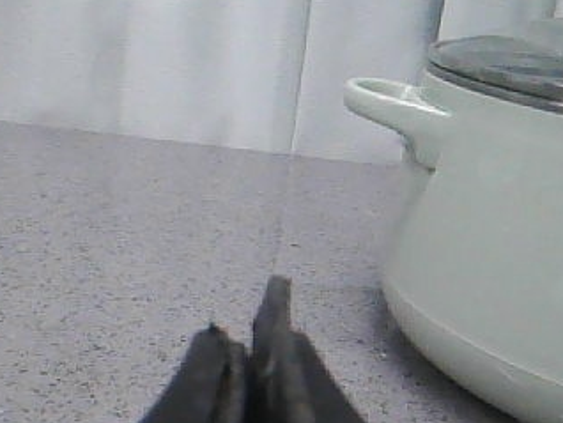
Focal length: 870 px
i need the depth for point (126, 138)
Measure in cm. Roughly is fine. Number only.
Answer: 77
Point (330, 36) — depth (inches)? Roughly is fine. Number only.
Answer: 30
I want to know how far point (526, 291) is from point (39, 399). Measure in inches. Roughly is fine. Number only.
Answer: 7
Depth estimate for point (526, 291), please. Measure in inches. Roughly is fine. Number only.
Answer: 13
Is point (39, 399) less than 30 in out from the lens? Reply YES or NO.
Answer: YES
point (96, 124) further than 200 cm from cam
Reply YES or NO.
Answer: NO
